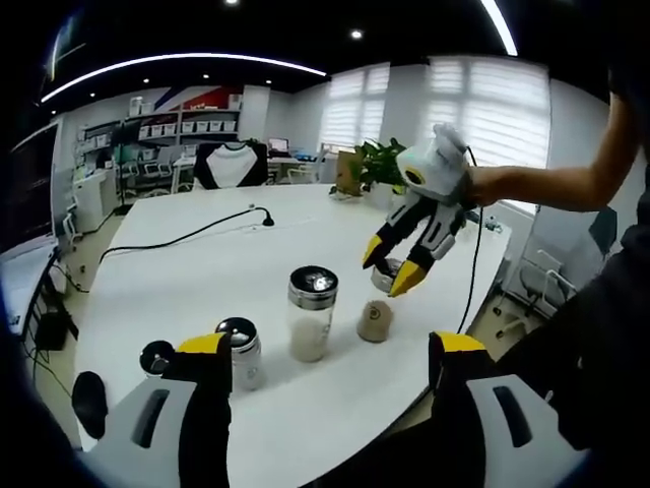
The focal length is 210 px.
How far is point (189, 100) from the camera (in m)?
3.146
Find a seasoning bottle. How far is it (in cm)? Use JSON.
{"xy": [312, 284], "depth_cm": 21.6}
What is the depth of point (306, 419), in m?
0.173
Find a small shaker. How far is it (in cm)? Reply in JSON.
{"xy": [245, 340], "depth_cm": 17.1}
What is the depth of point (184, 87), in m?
2.932
